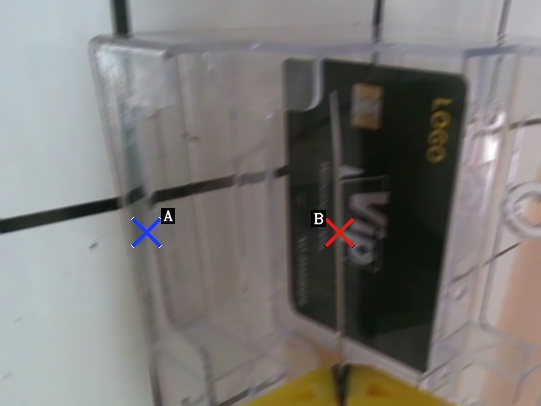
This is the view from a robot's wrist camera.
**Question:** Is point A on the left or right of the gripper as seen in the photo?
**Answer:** Left

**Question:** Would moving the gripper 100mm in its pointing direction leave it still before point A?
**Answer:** No

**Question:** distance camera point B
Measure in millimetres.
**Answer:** 138mm

